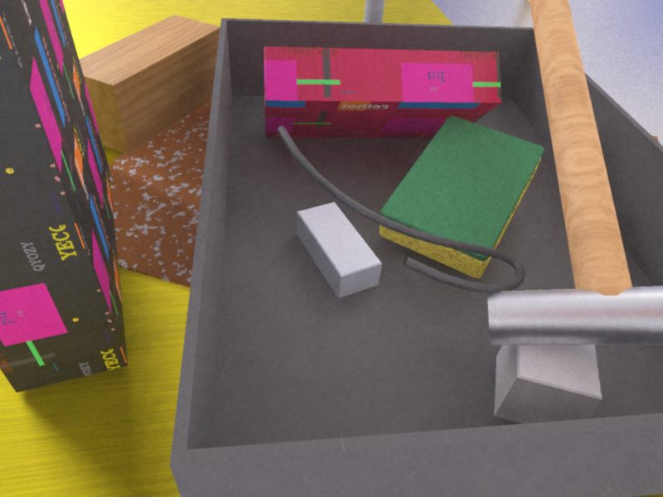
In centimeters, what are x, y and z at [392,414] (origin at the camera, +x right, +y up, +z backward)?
(3.2, -8.6, -26.4)

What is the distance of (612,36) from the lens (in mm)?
2820

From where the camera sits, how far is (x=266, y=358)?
0.930 feet

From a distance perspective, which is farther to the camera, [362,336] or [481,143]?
[481,143]

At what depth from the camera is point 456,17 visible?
112.80 inches

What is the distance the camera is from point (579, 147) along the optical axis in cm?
28.1

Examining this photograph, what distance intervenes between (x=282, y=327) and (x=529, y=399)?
138 mm

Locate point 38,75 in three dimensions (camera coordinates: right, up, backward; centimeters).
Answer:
(-11.0, 6.5, -19.0)

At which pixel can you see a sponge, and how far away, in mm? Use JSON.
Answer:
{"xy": [462, 192], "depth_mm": 341}

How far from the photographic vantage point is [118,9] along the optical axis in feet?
2.146

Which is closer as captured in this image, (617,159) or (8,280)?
(8,280)

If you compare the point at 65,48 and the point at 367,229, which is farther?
the point at 367,229

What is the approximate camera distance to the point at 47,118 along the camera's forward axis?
191 mm

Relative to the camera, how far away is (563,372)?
244 mm

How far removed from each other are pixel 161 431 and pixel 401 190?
20.7cm

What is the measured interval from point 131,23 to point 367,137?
369mm

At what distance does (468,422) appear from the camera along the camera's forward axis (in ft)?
0.866

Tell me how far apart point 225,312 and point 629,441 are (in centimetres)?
21.2
